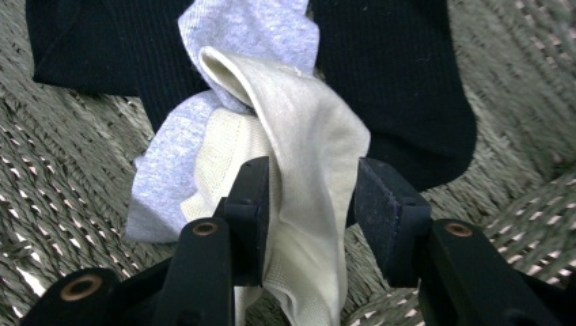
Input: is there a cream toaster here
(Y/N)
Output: N
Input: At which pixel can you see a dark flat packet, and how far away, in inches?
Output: not visible
